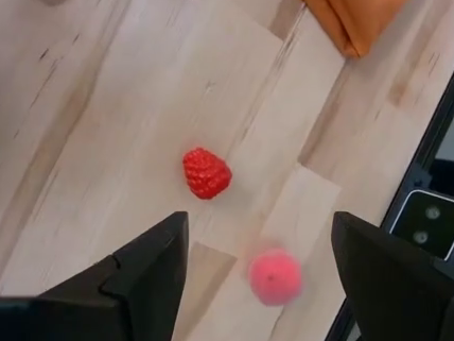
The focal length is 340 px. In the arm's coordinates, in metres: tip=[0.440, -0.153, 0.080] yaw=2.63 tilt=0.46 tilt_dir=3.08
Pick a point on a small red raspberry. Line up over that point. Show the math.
Small red raspberry: at (206, 168)
Where the gripper would land: (195, 185)
Gap right in the image ~ 0.005 m
Gap up in the image ~ 0.009 m
Image right, in the arm's axes = (cos(yaw), sin(yaw)) = (cos(2.63), sin(2.63)) = (-0.872, 0.490)
Image up, in the arm's axes = (-sin(yaw), cos(yaw)) = (-0.490, -0.872)
Move = gap right * image right + gap up * image up = 0.005 * (-0.872, 0.490) + 0.009 * (-0.490, -0.872) = (-0.009, -0.005) m
Target = tip + move = (0.440, -0.153) + (-0.009, -0.005) = (0.431, -0.158) m
Length of the move = sqrt((-0.009)**2 + (-0.005)**2) = 0.010 m
Lined up before moving (within 0.02 m)? 0.010 < 0.02, so yes
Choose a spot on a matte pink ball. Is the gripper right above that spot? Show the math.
Matte pink ball: at (274, 273)
Where the gripper would land: (195, 185)
Gap right in the image ~ 0.045 m
Gap up in the image ~ -0.055 m
Image right, in the arm's axes = (cos(yaw), sin(yaw)) = (cos(2.63), sin(2.63)) = (-0.872, 0.490)
Image up, in the arm's axes = (-sin(yaw), cos(yaw)) = (-0.490, -0.872)
Move = gap right * image right + gap up * image up = 0.045 * (-0.872, 0.490) + (-0.055) * (-0.490, -0.872) = (-0.012, 0.070) m
Target = tip + move = (0.440, -0.153) + (-0.012, 0.070) = (0.428, -0.083) m
Length of the move = sqrt((-0.012)**2 + 0.070**2) = 0.071 m
Lined up (within 0.02 m)? 0.071 >= 0.02, so no
